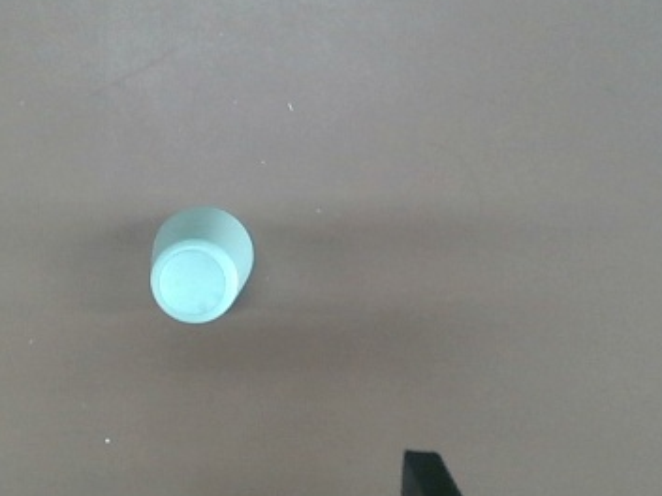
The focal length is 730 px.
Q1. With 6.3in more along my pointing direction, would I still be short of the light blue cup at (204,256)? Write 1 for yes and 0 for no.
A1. 1

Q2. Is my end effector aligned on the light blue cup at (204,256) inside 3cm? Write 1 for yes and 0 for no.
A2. 1

